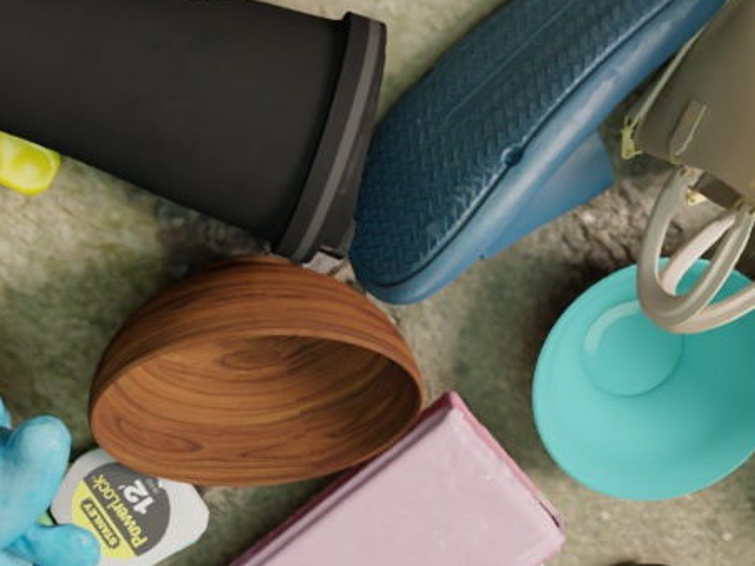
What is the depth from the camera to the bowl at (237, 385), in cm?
68.8
